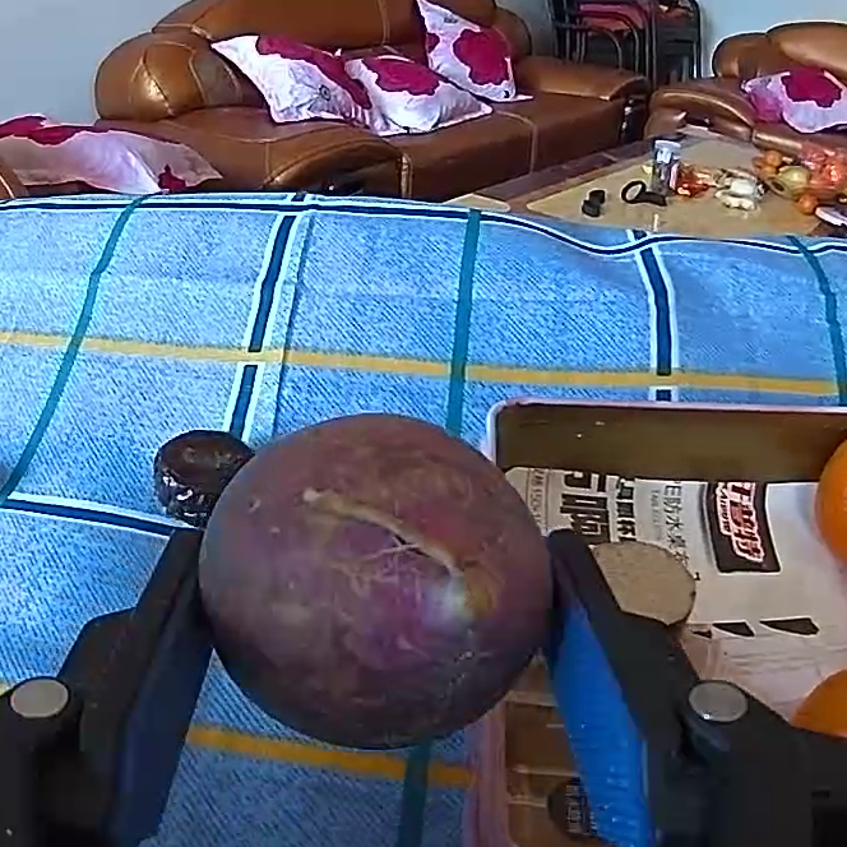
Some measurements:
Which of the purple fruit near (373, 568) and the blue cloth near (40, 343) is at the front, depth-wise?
the purple fruit

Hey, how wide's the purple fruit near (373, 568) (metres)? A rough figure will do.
roughly 0.04 m

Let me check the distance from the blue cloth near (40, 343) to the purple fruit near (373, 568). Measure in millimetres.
roughly 265 mm

